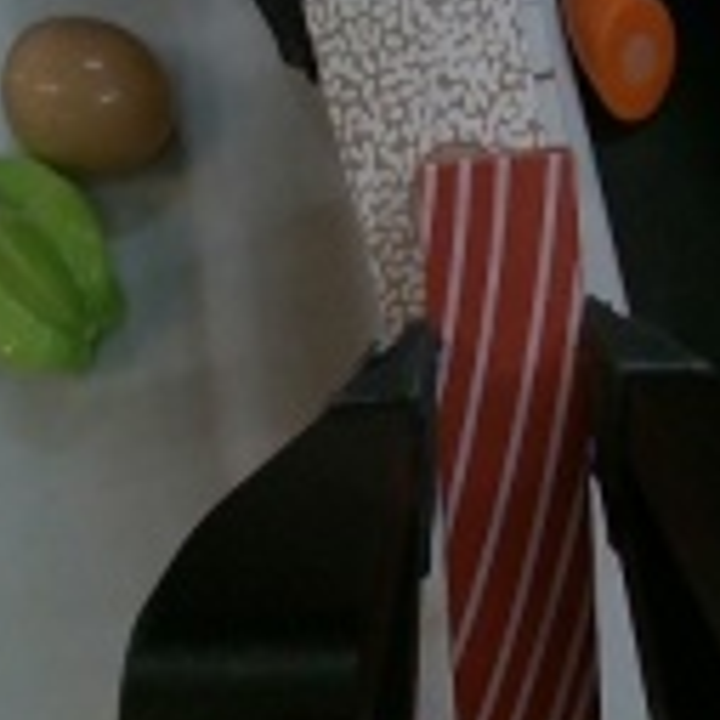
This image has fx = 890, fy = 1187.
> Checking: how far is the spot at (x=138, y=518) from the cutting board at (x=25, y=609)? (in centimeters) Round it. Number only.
4
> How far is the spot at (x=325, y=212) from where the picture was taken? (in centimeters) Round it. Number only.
31
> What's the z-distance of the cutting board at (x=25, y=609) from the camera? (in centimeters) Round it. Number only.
29
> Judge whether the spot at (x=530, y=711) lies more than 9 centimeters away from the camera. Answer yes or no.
yes
